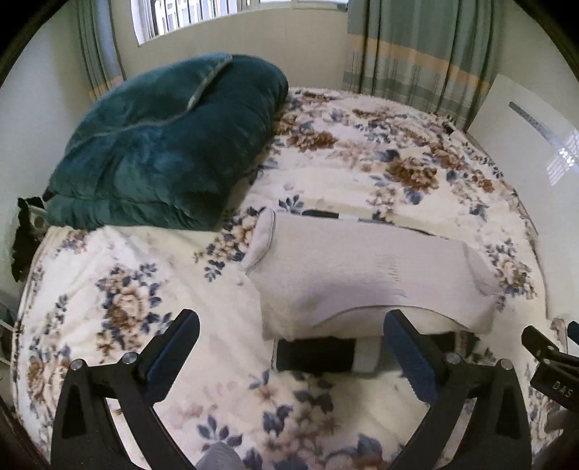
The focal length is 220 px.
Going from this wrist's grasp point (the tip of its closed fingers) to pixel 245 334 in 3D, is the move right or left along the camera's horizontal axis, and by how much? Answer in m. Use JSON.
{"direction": "left", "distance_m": 0.064}

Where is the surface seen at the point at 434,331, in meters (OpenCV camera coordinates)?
(0.158, 0.094, 0.195)

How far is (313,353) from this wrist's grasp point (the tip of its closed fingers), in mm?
115

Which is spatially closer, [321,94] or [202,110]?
[202,110]

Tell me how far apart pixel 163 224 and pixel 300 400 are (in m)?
0.40

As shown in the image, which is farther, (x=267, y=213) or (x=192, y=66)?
(x=192, y=66)

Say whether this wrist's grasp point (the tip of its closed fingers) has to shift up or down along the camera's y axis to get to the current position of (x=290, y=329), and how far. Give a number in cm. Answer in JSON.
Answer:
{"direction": "down", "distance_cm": 4.7}

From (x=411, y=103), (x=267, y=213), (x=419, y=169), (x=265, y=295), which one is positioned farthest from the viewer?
(x=411, y=103)

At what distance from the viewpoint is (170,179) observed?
0.33m

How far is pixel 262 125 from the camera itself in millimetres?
487

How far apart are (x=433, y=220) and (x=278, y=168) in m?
0.36

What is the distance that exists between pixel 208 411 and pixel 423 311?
0.30 meters

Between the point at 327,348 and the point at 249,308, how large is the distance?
14.7 centimetres

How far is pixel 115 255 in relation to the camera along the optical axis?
367 mm

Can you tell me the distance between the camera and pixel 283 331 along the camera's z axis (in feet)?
0.69

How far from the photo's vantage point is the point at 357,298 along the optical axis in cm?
20.3

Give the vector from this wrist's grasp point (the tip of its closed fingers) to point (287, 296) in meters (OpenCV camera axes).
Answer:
(-0.003, 0.014, 0.078)

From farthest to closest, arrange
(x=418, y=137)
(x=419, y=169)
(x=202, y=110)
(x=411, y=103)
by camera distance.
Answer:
1. (x=411, y=103)
2. (x=418, y=137)
3. (x=419, y=169)
4. (x=202, y=110)

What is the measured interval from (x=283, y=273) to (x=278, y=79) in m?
0.70

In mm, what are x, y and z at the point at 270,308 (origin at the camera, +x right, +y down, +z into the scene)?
(-20, 61, 208)

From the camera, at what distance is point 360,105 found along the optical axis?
0.72 meters

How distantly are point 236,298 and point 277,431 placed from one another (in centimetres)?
20.8

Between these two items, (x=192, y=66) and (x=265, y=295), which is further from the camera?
(x=192, y=66)

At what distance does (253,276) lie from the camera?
0.22m

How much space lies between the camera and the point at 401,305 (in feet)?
0.64

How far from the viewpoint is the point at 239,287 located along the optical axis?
0.34 m

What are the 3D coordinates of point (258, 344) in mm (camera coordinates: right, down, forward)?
(-45, 139, 288)
